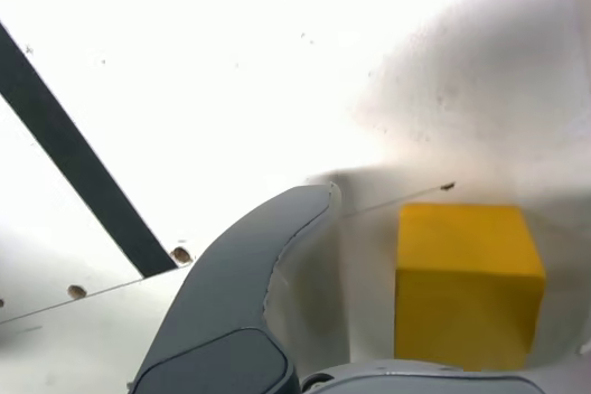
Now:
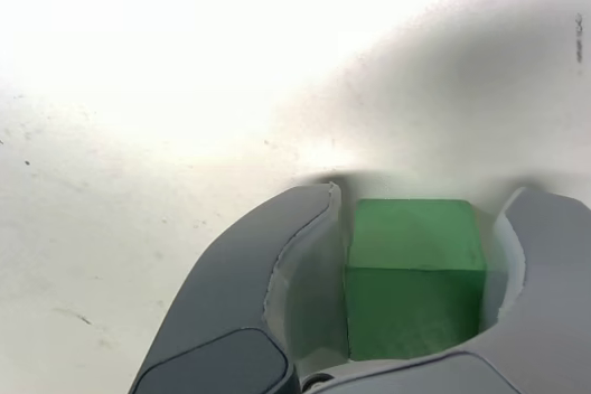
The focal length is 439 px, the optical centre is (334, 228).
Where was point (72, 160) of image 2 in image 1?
hidden
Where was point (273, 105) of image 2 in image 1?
hidden
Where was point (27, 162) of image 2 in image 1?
hidden
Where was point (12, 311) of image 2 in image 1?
out of view
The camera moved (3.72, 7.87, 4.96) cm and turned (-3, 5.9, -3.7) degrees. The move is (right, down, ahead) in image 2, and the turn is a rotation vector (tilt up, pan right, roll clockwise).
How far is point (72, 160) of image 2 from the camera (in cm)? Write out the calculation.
Match in image 1: hidden, so can't triangulate
Depth by eye: about 15.9 cm
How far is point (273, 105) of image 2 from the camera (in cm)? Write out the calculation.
Match in image 1: hidden, so can't triangulate
Depth by eye: about 13.9 cm
